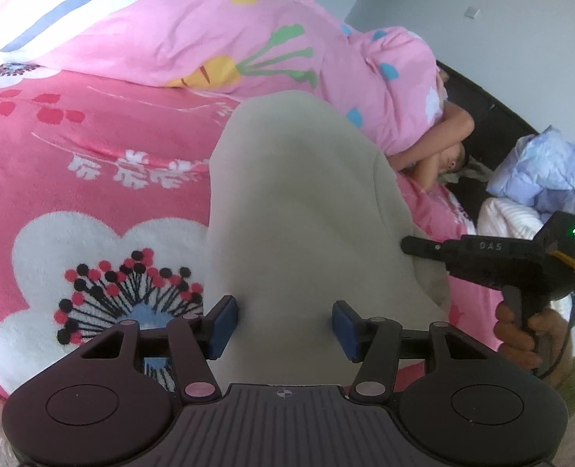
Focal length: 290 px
(1) Which one's nearer, pixel (432, 29) or pixel (85, 81)?
Solution: pixel (85, 81)
(2) Work out which of pixel (159, 263) and pixel (73, 75) is closer to the camera.
Solution: pixel (159, 263)
(3) Now determine: pixel (260, 0) or pixel (418, 158), which is farther from the camera?
Solution: pixel (418, 158)
(4) Pixel (274, 53) is how far from the camera in centimetres?
Solution: 40.9
